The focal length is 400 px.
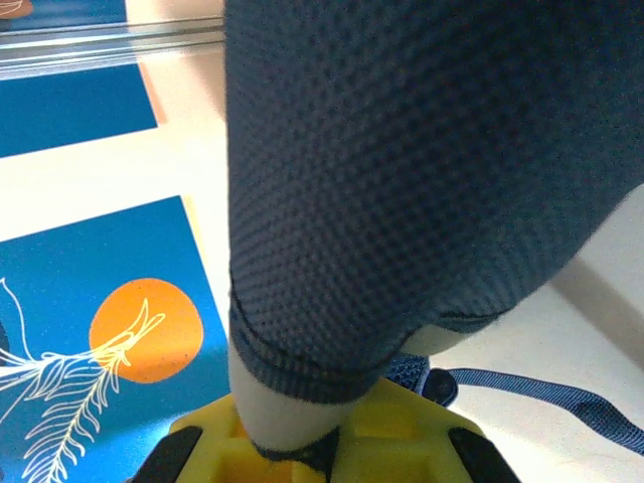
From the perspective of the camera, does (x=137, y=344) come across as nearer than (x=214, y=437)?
No

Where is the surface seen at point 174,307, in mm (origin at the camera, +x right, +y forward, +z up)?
(-228, 617, -103)

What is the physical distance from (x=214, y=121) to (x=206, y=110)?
21 millimetres

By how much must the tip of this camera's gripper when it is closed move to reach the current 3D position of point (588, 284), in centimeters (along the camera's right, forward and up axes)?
(13.7, 10.9, 1.1)

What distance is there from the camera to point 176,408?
61.9 centimetres

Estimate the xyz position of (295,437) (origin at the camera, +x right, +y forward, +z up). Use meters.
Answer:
(-0.004, 0.059, -0.029)

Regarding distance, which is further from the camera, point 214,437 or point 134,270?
point 134,270

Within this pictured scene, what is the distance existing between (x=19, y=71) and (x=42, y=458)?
0.533m

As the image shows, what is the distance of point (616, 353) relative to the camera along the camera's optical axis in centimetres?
20.1

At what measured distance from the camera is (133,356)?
594mm

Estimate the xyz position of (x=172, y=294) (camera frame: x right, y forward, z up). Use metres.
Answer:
(-0.230, 0.615, -0.082)

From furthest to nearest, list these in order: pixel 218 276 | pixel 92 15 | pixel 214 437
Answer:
1. pixel 218 276
2. pixel 92 15
3. pixel 214 437

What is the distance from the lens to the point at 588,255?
198mm

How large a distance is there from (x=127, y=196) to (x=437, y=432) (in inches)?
24.24

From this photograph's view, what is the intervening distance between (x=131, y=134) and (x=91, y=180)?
0.294 feet

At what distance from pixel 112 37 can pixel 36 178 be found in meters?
0.225

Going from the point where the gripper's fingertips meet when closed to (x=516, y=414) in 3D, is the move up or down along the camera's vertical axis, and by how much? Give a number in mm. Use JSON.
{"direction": "down", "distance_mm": 89}

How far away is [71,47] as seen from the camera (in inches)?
21.22

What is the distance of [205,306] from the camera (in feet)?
2.083

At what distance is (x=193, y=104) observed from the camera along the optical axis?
62.2 cm

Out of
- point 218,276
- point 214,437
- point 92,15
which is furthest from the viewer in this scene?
point 218,276

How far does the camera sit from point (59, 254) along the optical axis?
1.819 ft

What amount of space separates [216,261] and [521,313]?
49.1 cm

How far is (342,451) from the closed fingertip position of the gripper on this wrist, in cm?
3.7

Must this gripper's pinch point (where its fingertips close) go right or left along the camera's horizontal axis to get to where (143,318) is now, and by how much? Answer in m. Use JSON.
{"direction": "left", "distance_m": 0.270}

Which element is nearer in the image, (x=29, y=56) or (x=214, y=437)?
(x=214, y=437)

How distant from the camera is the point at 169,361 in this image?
0.615m
